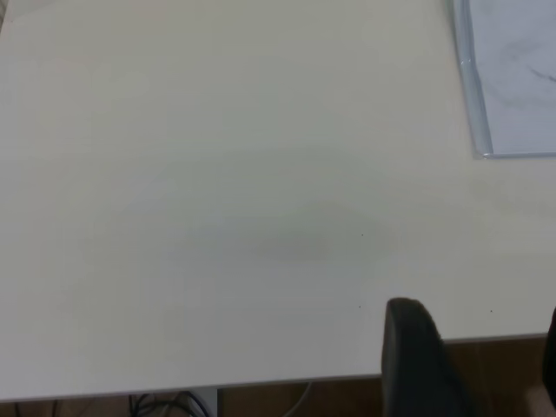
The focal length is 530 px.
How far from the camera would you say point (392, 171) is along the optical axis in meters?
0.52

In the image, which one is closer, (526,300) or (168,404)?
(526,300)

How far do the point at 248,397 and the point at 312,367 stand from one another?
0.84 metres

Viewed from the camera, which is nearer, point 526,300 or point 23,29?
point 526,300

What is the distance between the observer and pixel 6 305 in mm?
475

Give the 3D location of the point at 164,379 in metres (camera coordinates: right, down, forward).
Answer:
(-0.099, 0.137, 0.446)

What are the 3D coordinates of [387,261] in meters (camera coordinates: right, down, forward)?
(0.095, 0.042, 0.485)

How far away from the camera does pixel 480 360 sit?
49.80 inches

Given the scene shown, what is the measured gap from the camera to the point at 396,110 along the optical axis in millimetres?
554

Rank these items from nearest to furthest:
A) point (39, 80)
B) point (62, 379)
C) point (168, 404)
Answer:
point (62, 379), point (39, 80), point (168, 404)

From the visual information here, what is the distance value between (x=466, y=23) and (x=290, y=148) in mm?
252

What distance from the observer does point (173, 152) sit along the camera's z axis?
538 mm

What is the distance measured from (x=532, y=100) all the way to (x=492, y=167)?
9.4cm

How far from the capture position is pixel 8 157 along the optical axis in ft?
1.77

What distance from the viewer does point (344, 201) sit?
1.678ft

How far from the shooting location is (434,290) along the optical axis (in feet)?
1.55

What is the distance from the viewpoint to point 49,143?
54.6 cm

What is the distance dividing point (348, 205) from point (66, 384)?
29.2cm

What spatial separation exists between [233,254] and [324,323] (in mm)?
104

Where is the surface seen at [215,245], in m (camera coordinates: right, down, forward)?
(-0.063, 0.029, 0.495)

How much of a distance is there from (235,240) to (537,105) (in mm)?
338

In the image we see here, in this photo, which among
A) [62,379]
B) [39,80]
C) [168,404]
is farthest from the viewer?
[168,404]

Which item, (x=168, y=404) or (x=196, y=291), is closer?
(x=196, y=291)
